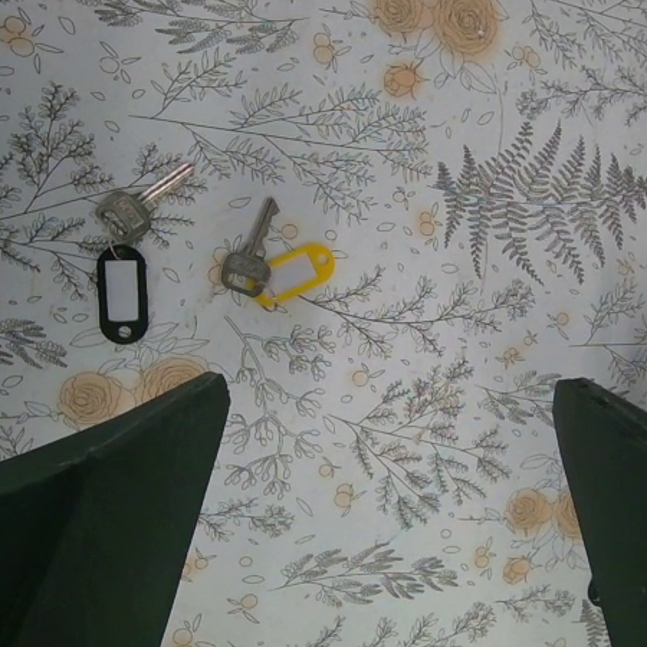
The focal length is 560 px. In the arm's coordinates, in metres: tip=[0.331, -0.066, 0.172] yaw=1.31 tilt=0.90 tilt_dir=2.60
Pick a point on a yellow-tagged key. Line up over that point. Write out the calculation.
Yellow-tagged key: pixel (292, 273)
Where the gripper would land: (295, 345)
Error right in the picture ≈ -0.001 m
Error up in the picture ≈ 0.038 m
Picture right, in the arm's axes = (cos(yaw), sin(yaw)) = (cos(1.31), sin(1.31)) = (0.258, 0.966)
Picture up, in the arm's axes = (-sin(yaw), cos(yaw)) = (-0.966, 0.258)
Move = error right × picture right + error up × picture up = -0.001 × (0.258, 0.966) + 0.038 × (-0.966, 0.258) = (-0.037, 0.009) m
New position = tip + move = (0.331, -0.066) + (-0.037, 0.009) = (0.294, -0.057) m
Distance to move = √((-0.037)² + 0.009²) = 0.038 m
Already lined up (within 0.02 m)? 0.038 ≥ 0.02, so no
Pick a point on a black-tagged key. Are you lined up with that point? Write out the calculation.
Black-tagged key: pixel (122, 289)
Where the gripper would land: (295, 345)
Error right in the picture ≈ -0.083 m
Error up in the picture ≈ 0.029 m
Picture right, in the arm's axes = (cos(yaw), sin(yaw)) = (cos(1.31), sin(1.31)) = (0.258, 0.966)
Picture up, in the arm's axes = (-sin(yaw), cos(yaw)) = (-0.966, 0.258)
Move = error right × picture right + error up × picture up = -0.083 × (0.258, 0.966) + 0.029 × (-0.966, 0.258) = (-0.049, -0.073) m
New position = tip + move = (0.331, -0.066) + (-0.049, -0.073) = (0.282, -0.139) m
Distance to move = √((-0.049)² + (-0.073)²) = 0.088 m
Lined up (within 0.02 m)? 0.088 ≥ 0.02, so no
